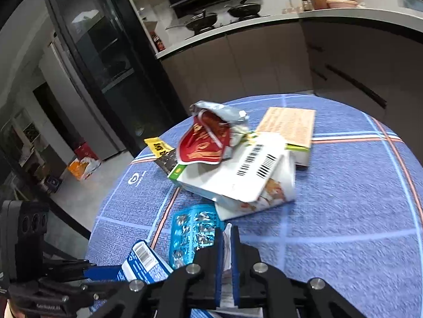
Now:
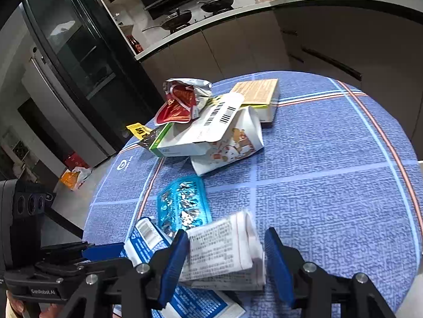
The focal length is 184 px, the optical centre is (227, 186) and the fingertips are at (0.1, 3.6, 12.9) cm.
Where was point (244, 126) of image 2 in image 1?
[281, 177]
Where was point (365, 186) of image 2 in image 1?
[392, 255]
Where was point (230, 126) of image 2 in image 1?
[267, 180]
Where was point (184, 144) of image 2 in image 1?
[211, 192]
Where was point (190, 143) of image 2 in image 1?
[219, 194]
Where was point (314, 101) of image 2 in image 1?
[350, 142]
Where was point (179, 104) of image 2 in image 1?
[207, 133]
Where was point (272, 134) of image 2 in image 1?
[306, 179]
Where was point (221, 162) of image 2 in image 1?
[249, 211]
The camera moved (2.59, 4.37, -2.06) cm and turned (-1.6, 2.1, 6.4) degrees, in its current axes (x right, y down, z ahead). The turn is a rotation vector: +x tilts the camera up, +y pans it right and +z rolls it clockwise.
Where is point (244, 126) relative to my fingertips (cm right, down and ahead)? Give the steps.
Same point in image 1: (281, 177)
Lens distortion: small
Without the rotation = (281, 177) rotated by (1.6, -2.1, -6.4) degrees = (272, 166)
Shift in y = 166 − 126 = 40 px
Pixels from centre = 166 − 186 = -20 px
Depth = (focal length × move down − pixels from centre × move ahead) ÷ shift = (184 × 4.37 − (-20) × (-2.06)) ÷ 40 = (804.08 − 41.2) ÷ 40 = 762.88 ÷ 40 = 19.1 cm
Right of the camera ≈ 1.9 cm
Down from the camera ≈ -6.5 cm
From the fingertips = (right, down, depth) − fingertips = (1.9, -6.5, 19.1) − (0.1, 3.6, 12.9) = (1.8, -10.1, 6.2) cm
Between the fingers? no
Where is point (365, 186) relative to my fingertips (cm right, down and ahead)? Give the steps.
Same point in image 1: (392, 255)
Lens distortion: too large to triangulate
Estimated depth ≈ 13.8 cm
Right of the camera ≈ 12.9 cm
Down from the camera ≈ 0.0 cm
From the fingertips = (right, down, depth) − fingertips = (12.9, 0.0, 13.8) − (0.1, 3.6, 12.9) = (12.8, -3.6, 0.9) cm
Between the fingers? no
